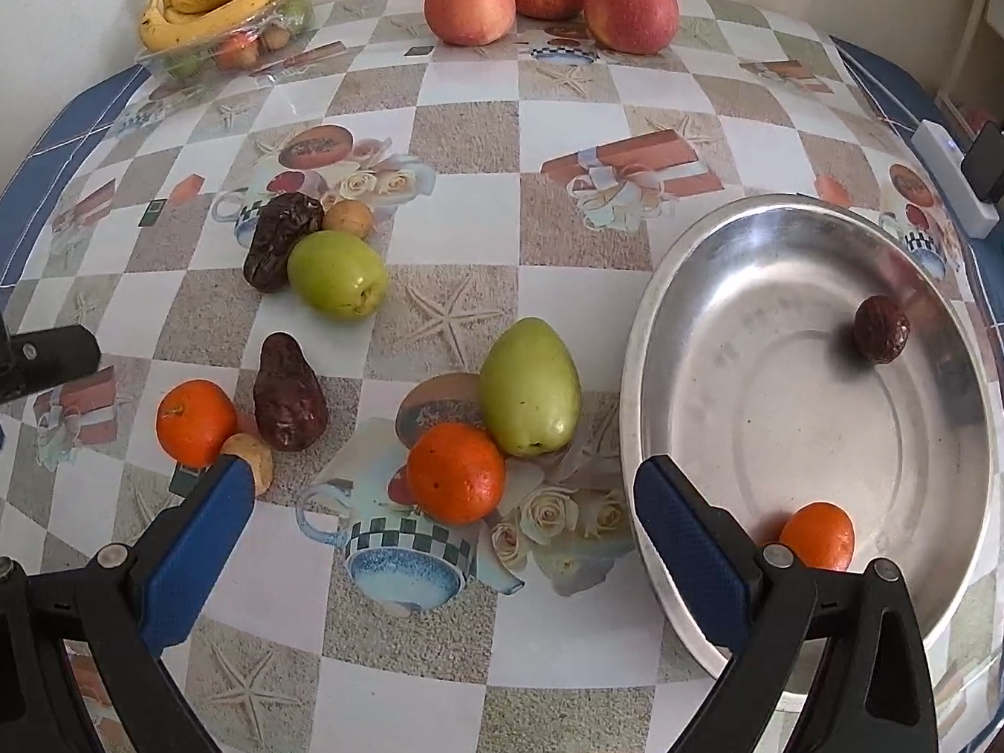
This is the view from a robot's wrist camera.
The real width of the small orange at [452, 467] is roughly 0.03 metres.
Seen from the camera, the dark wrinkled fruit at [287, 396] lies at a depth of 0.17 metres.
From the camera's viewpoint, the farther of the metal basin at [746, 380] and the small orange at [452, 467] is the metal basin.
